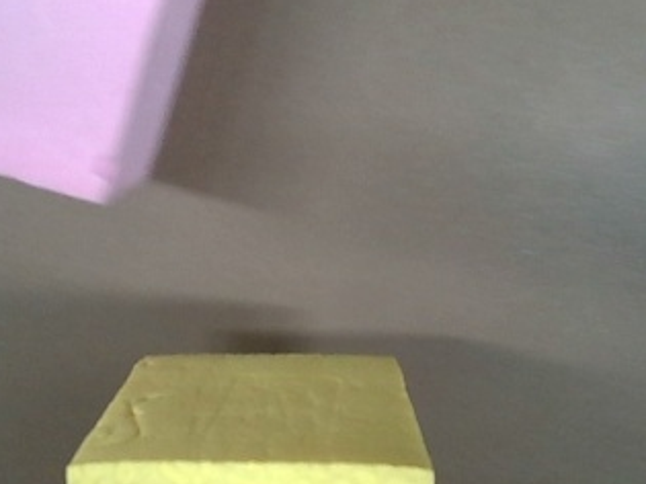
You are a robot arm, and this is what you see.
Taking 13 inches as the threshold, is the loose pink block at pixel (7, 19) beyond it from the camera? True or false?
False.

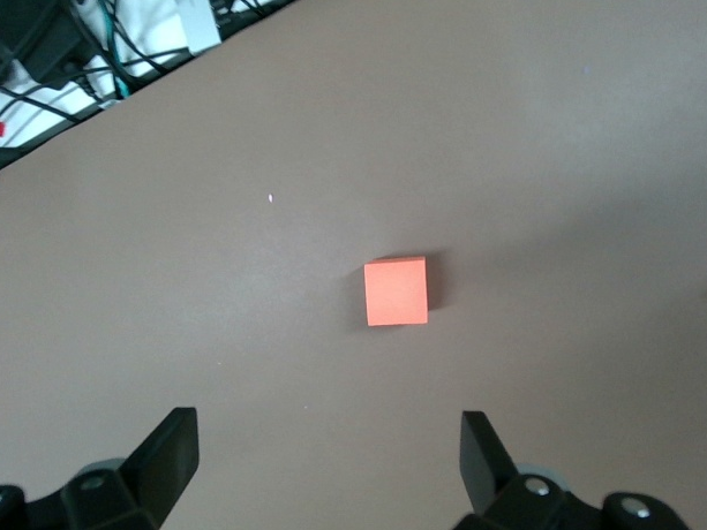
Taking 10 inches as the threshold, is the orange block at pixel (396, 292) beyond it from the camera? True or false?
True.

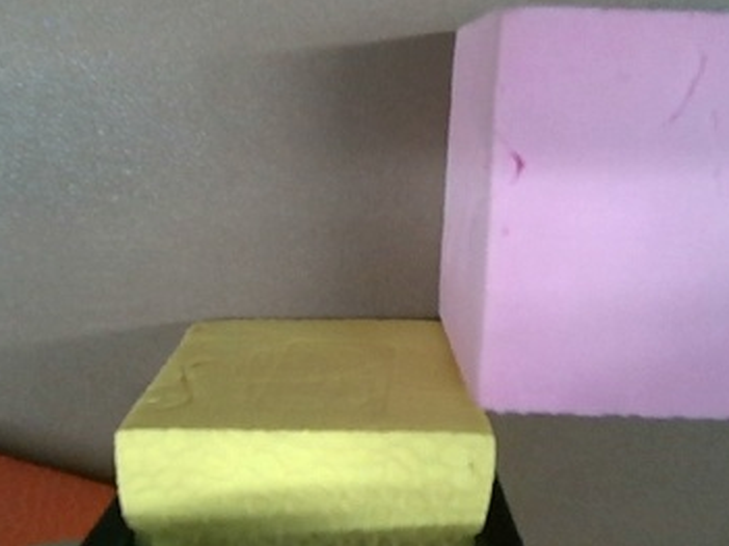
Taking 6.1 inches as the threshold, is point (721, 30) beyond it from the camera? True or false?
False.

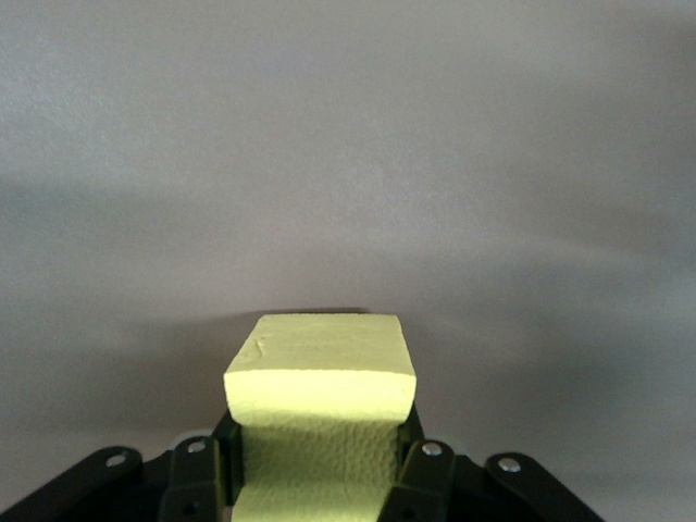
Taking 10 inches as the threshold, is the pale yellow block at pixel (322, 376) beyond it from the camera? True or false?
False.

